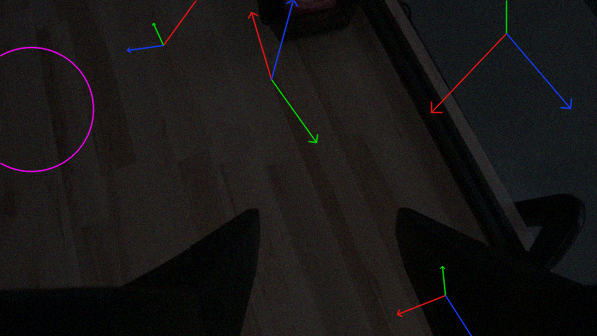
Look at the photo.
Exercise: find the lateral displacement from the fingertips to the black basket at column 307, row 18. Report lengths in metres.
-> 0.006m to the left
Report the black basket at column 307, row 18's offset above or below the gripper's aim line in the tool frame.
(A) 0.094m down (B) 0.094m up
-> (B) 0.094m up
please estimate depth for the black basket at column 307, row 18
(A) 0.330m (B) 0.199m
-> (A) 0.330m
